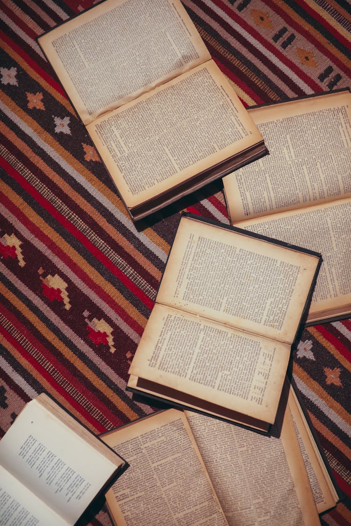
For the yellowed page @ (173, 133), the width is 14.3 cm.
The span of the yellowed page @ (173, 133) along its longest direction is 22.4 cm.
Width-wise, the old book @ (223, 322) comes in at 21.3 cm.
